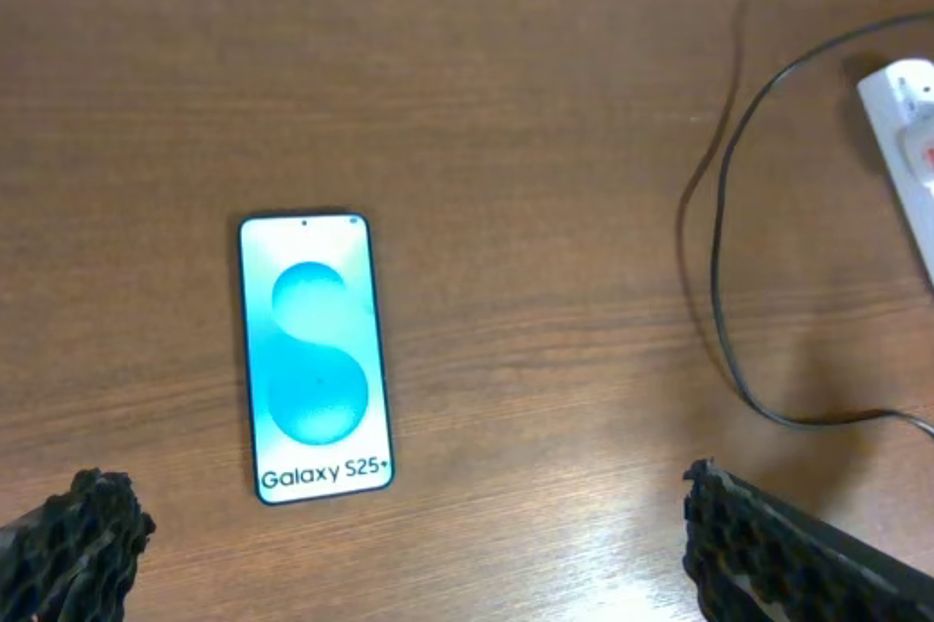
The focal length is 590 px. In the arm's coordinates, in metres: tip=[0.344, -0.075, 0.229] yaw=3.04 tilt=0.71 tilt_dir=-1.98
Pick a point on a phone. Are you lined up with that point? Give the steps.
Phone: pixel (318, 399)
Going straight down, the gripper lands at: (308, 448)
Gap right in the picture ≈ 0.004 m
Gap up in the picture ≈ 0.027 m
Picture right, in the arm's axes = (cos(yaw), sin(yaw)) = (cos(3.04), sin(3.04)) = (-0.995, 0.101)
Picture up, in the arm's axes = (-sin(yaw), cos(yaw)) = (-0.101, -0.995)
Move = gap right × picture right + gap up × picture up = 0.004 × (-0.995, 0.101) + 0.027 × (-0.101, -0.995) = (-0.007, -0.026) m
New position = tip + move = (0.344, -0.075) + (-0.007, -0.026) = (0.337, -0.101) m
Length of the move = √((-0.007)² + (-0.026)²) = 0.027 m
Lined up (within 0.02 m)? 0.027 ≥ 0.02, so no
